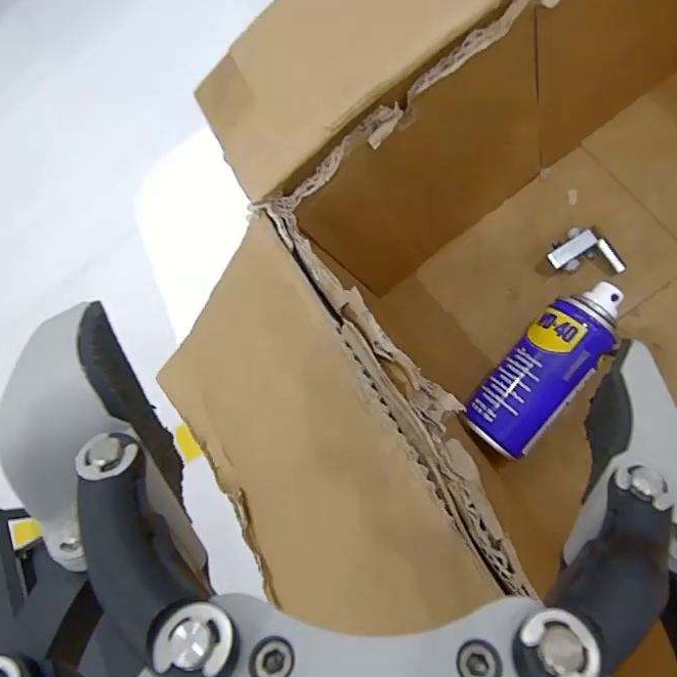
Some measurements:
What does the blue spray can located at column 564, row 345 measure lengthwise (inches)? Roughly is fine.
5
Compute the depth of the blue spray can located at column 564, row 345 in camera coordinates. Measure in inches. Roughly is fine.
11
